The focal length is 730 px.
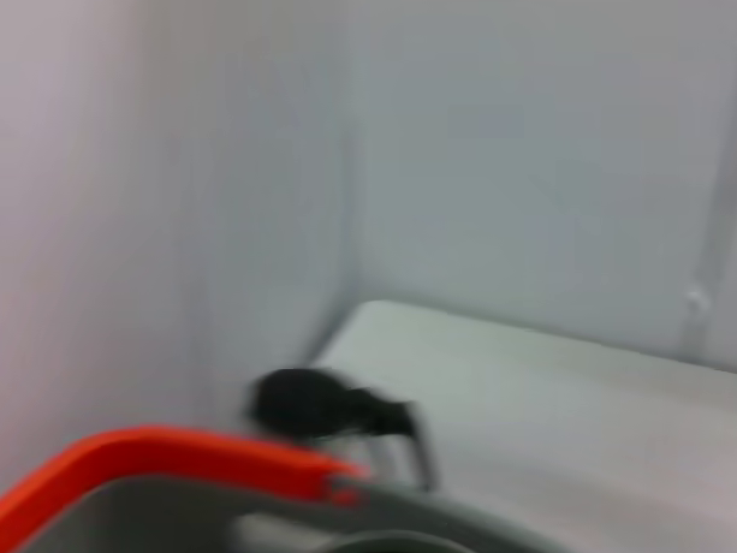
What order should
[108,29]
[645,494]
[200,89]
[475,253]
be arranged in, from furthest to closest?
[475,253] > [645,494] > [200,89] > [108,29]

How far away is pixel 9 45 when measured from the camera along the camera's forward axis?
0.332 m

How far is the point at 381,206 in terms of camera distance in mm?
848

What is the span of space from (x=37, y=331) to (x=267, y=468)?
13.8 cm

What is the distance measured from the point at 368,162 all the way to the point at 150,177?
0.410 metres

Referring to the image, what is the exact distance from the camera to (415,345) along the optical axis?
0.789m

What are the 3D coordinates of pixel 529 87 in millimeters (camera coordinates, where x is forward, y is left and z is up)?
(739, -161, 190)

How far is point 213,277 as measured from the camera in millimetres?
544

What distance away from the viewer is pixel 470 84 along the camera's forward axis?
0.756 metres

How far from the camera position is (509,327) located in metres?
0.834

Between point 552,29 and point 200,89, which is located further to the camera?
point 552,29

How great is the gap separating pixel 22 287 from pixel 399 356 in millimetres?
463

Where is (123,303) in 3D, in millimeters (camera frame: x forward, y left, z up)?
(439, 147, -16)

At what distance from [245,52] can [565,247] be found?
415 mm

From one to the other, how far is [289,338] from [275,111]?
8.68 inches

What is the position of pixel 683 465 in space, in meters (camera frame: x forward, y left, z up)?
(0.638, -0.271, -0.163)

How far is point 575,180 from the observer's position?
76.4 centimetres

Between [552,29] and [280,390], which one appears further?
[552,29]

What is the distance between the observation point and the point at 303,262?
72.5cm

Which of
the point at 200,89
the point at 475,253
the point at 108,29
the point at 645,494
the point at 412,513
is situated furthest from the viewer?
the point at 475,253

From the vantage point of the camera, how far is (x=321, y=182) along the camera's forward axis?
74.8cm

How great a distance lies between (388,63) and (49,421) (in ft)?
1.713
